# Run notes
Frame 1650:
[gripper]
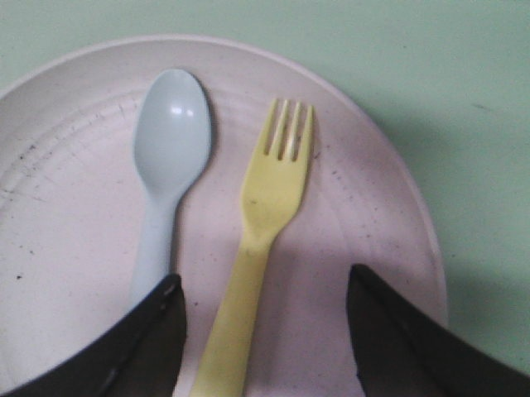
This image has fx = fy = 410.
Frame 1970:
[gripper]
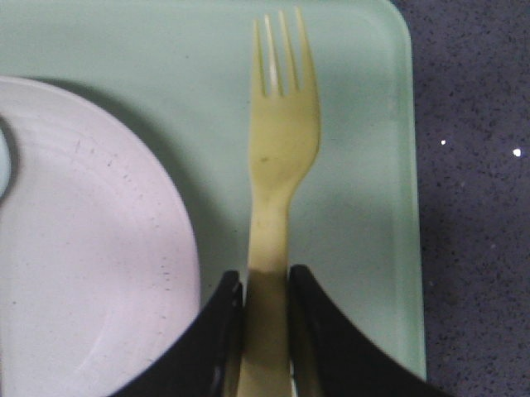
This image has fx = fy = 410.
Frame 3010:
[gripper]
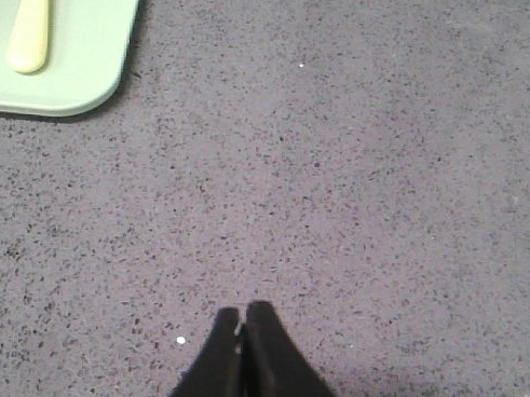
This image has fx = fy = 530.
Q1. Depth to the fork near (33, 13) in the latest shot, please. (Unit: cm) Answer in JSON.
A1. {"value_cm": 34.0}

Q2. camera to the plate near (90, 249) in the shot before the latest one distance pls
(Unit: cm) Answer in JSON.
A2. {"value_cm": 20.5}

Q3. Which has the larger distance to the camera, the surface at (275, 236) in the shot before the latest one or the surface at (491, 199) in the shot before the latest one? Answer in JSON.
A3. {"value": "surface at (491, 199) in the shot before the latest one"}

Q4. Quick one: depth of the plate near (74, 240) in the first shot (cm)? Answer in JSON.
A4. {"value_cm": 17.4}

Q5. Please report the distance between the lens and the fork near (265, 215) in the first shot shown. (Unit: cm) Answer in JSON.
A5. {"value_cm": 16.9}

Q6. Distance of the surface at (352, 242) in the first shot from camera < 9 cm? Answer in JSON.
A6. {"value": false}

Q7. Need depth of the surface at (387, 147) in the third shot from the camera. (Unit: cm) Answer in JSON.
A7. {"value_cm": 32.0}

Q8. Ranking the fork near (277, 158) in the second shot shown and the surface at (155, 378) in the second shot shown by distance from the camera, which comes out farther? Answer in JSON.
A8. {"value": "fork near (277, 158) in the second shot shown"}

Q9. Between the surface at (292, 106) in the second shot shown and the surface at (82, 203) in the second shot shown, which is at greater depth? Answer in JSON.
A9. {"value": "surface at (82, 203) in the second shot shown"}

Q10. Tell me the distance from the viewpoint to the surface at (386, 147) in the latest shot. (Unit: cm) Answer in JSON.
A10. {"value_cm": 32.0}

